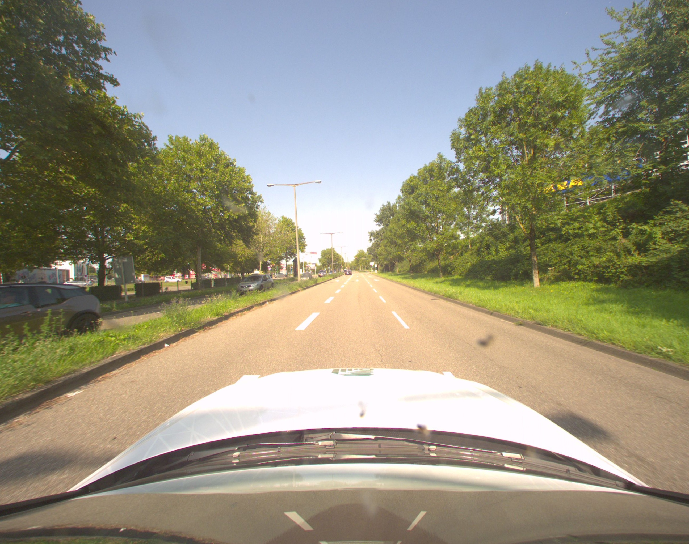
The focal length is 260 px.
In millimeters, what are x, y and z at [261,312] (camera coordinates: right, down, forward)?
(-3448, 1627, 10073)

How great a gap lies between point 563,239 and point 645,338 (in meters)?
17.2

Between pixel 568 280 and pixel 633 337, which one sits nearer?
pixel 633 337

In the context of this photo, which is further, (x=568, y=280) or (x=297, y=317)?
(x=568, y=280)

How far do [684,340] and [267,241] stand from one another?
1759 inches

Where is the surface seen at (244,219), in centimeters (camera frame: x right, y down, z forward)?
(-1019, -486, 2511)

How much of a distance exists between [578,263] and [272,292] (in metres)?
16.6

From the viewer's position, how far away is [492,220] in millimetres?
25633

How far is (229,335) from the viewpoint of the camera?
259 inches

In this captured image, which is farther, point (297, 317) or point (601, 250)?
point (601, 250)

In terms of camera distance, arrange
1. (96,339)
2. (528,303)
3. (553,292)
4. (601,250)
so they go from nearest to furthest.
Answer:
(96,339), (528,303), (553,292), (601,250)

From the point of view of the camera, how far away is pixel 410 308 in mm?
10547

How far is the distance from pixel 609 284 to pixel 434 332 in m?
10.1

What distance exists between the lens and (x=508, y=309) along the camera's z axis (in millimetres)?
7989

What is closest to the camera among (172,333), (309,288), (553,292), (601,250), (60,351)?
(60,351)

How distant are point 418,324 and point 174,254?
88.8 ft

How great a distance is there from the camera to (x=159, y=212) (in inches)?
750

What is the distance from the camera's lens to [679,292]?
7.97 meters

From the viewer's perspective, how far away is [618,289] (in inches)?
402

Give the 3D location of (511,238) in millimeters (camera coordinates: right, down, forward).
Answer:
(13937, -2728, 22124)

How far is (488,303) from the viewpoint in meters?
9.41

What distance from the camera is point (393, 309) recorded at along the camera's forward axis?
10.5 metres

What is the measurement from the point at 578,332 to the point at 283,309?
926 cm
